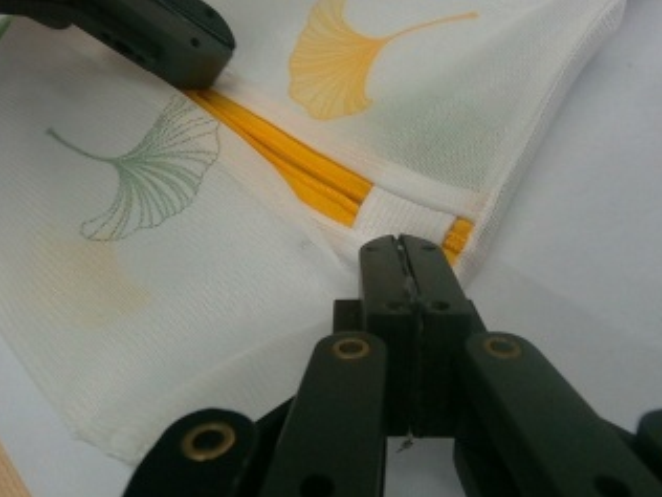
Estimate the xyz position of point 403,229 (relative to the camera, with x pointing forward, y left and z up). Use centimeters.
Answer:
(9.9, -1.6, 0.4)

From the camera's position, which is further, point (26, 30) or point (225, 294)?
point (26, 30)

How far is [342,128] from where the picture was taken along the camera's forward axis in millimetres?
132

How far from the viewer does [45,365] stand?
0.12 metres

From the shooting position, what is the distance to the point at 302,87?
0.14m

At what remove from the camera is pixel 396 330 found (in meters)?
0.07

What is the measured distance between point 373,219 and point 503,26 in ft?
0.25

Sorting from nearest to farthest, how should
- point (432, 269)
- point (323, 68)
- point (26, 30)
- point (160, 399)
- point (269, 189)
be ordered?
1. point (432, 269)
2. point (160, 399)
3. point (269, 189)
4. point (323, 68)
5. point (26, 30)

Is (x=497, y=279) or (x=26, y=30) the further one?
(x=26, y=30)

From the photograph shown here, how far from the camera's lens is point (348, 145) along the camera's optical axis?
0.13m

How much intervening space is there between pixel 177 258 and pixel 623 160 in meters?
0.11

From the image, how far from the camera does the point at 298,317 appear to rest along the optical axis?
3.99 inches

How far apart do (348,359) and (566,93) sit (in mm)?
98

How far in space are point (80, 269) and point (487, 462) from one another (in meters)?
0.12

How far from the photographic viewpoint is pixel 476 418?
0.07 m

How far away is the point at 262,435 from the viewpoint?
5.8cm

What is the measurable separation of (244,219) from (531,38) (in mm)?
93

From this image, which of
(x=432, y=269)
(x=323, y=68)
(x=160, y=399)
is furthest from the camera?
(x=323, y=68)

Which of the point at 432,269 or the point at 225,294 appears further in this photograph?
the point at 225,294

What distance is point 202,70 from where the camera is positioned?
5.80 inches

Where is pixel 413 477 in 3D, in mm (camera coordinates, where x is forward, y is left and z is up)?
(85, -16, -43)

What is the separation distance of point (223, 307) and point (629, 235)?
0.09m

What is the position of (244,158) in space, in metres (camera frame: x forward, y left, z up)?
(0.135, 0.025, 0.026)
